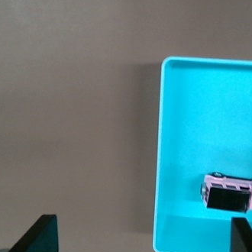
Would the gripper have to move left or right to meet the pink jeep toy at x=238, y=193? Right
How far do I need to slide sideways to line up with the turquoise bin at x=240, y=114? Right 14.8 cm
How far forward until the jaws are level with the turquoise bin at x=240, y=114? 36.6 cm
How far ahead of the fingertips, in the direction they point, is the pink jeep toy at x=238, y=193? 33.0 cm
